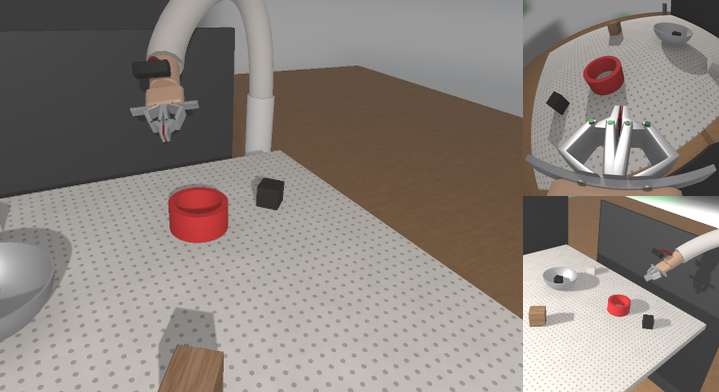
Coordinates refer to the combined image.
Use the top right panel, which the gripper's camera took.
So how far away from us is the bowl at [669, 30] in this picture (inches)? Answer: About 14.0 in.
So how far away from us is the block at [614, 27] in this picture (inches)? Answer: About 16.1 in.
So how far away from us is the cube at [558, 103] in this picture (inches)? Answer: About 8.9 in.
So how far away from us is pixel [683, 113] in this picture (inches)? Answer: About 7.5 in.
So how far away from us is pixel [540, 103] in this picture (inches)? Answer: About 11.7 in.
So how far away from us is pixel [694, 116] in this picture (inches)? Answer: About 7.1 in.
